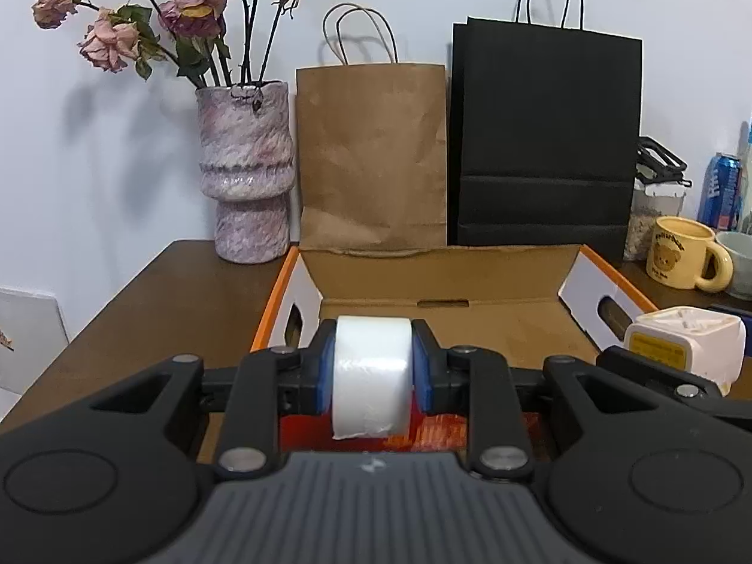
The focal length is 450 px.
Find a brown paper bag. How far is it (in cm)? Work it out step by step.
Position in the image: (372, 148)
Edges: (297, 128), (445, 126)
Size in the image = √((445 − 297)² + (128 − 126)²) = 148 px
Actual size ≈ 20.8 cm
Depth = focal length × actual size / size in the image = 450 × 20.8 / 148 = 63.2 cm
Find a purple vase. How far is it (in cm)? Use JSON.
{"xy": [243, 123], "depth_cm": 53.1}
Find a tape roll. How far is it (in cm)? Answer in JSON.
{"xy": [372, 348], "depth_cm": 12.5}
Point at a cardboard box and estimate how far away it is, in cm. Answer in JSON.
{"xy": [528, 305], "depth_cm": 49.3}
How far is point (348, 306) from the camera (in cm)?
49.5
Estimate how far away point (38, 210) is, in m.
0.707
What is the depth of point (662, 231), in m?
0.526
